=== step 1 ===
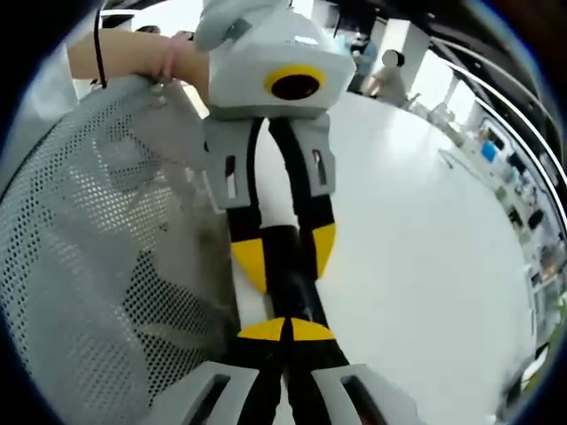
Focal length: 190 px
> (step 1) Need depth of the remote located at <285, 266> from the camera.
146 millimetres.
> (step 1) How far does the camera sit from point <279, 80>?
60 millimetres.
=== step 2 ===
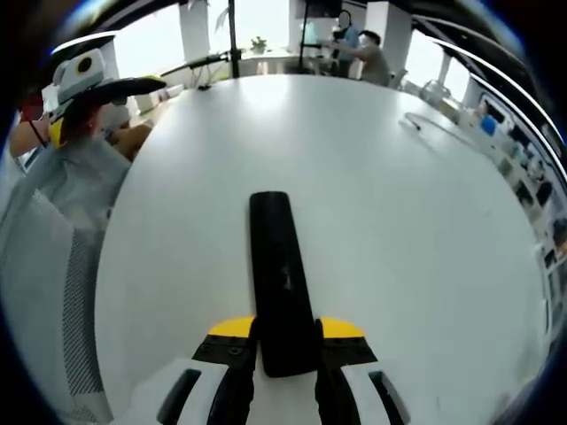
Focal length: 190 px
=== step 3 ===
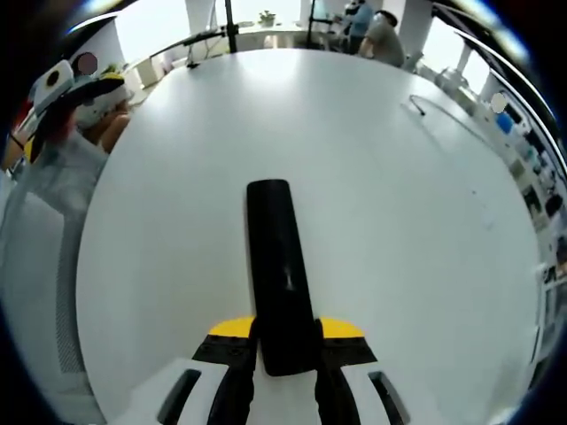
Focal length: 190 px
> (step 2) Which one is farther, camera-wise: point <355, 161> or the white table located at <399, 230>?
Point <355, 161>.
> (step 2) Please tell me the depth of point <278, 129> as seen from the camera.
265 millimetres.
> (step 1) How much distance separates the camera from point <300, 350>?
66 millimetres.
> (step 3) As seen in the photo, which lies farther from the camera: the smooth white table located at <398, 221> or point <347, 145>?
Point <347, 145>.
